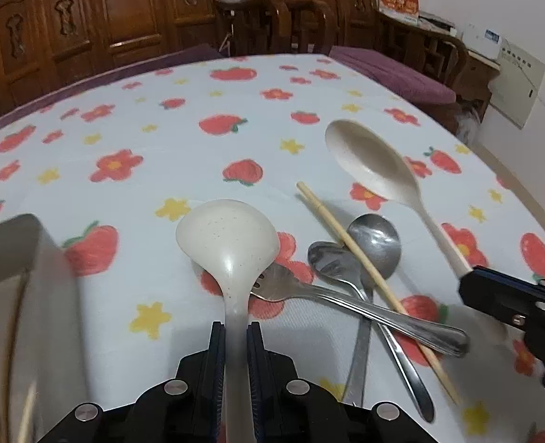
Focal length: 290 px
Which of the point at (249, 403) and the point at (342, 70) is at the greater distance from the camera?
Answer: the point at (342, 70)
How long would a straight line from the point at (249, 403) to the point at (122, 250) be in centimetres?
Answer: approx. 14.1 centimetres
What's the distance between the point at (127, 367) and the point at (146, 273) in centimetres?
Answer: approx. 6.5 centimetres
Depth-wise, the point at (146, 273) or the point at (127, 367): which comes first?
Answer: the point at (127, 367)
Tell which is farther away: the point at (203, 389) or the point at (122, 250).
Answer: the point at (122, 250)
